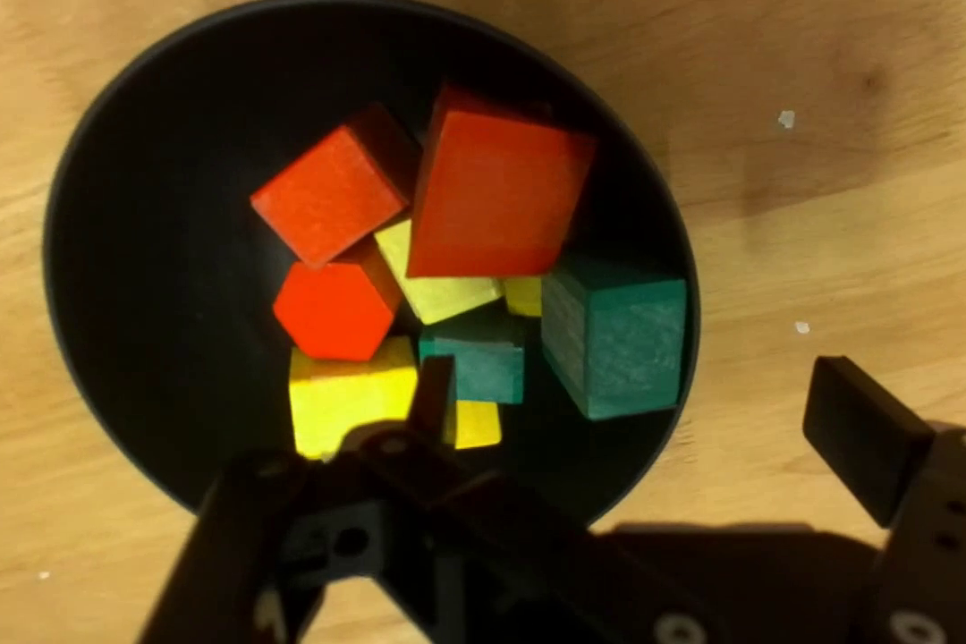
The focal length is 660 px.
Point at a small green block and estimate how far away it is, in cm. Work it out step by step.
Position in the image: (491, 371)
Edge pixels: (418, 349), (524, 353)
Apparent size = sqrt((524 - 418)^2 + (353 - 349)^2) = 106 px
True size: about 3.4 cm
Distance = focal length * true size / apparent size = 660 * 3.4 / 106 = 21.2 cm
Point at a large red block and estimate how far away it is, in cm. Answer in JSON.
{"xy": [500, 191], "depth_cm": 16.0}
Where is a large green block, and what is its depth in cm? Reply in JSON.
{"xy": [634, 349], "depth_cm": 17.0}
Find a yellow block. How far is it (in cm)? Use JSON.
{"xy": [352, 406], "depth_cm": 21.4}
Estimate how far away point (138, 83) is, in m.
0.151
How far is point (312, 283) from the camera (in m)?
0.203
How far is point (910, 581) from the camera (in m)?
0.075
